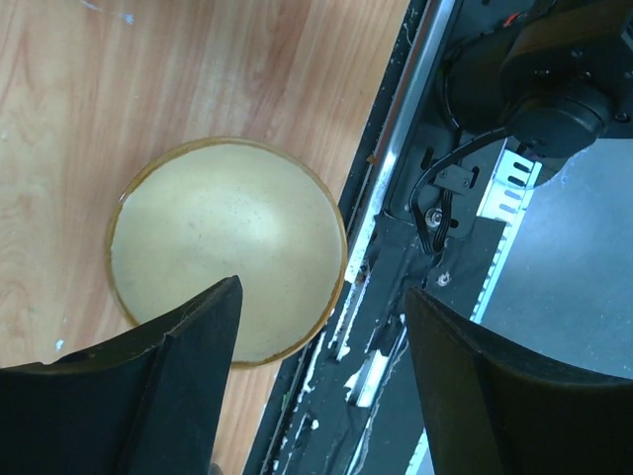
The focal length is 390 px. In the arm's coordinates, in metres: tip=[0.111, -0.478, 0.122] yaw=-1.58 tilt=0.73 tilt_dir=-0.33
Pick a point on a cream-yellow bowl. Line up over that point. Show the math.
Cream-yellow bowl: pixel (227, 238)
Going straight down, the gripper lands at: (292, 255)
Error right in the picture ≈ -0.033 m
Error up in the picture ≈ 0.011 m
Picture right, in the arm's axes = (cos(yaw), sin(yaw)) = (cos(-1.58), sin(-1.58)) = (-0.009, -1.000)
Picture up, in the arm's axes = (-sin(yaw), cos(yaw)) = (1.000, -0.009)
Move = error right · picture right + error up · picture up = -0.033 · (-0.009, -1.000) + 0.011 · (1.000, -0.009) = (0.011, 0.033) m
New position = tip + move = (0.111, -0.478) + (0.011, 0.033) = (0.122, -0.445) m
Length of the move = √(0.011² + 0.033²) = 0.035 m
Lined up already (within 0.02 m)? 0.035 ≥ 0.02, so no
